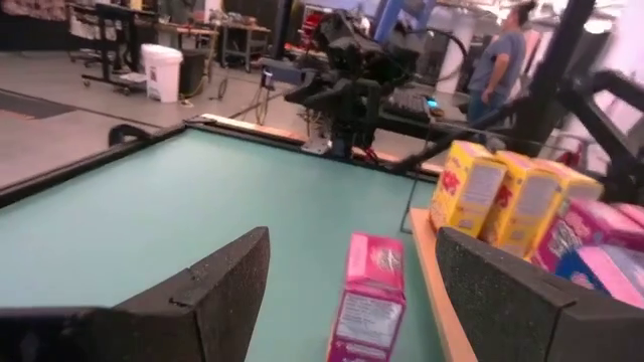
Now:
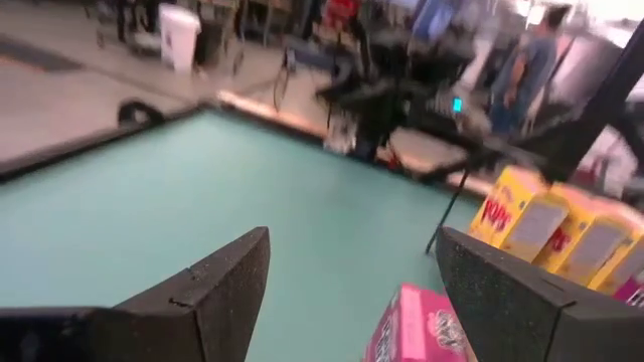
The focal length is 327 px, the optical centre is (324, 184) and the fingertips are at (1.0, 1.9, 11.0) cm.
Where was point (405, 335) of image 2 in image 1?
[350, 265]
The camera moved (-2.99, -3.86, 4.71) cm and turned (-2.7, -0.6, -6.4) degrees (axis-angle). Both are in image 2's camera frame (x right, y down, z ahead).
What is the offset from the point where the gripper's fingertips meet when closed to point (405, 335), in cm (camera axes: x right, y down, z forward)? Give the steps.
Same point in image 1: (350, 265)
Lens distortion: small
With the camera's turn undone = (350, 265) rotated by (2.7, 0.6, 6.4) degrees = (345, 251)
Parallax in y = 251 − 335 = -84 px
Pixels from centre = 251 − 184 = 67 px
Depth = (focal length × move down − pixels from centre × move ahead) ÷ parallax = (327 × (-3.86) − 67 × 4.71) ÷ (-84) = (-1262.22 − 315.57) ÷ (-84) = -1577.79 ÷ (-84) = 18.8 cm
Right of the camera = (x − centre x) × depth ÷ focal length = (405 − 324) × 18.8 ÷ 327 = 4.7 cm
Down from the camera = (y − centre y) × depth ÷ focal length = (335 − 184) × 18.8 ÷ 327 = 8.7 cm
Offset = (right, down, depth) − fingertips = (4.7, 8.7, 18.8) − (1.0, 1.9, 11.0) = (3.7, 6.8, 7.8) cm
Between the fingers? no
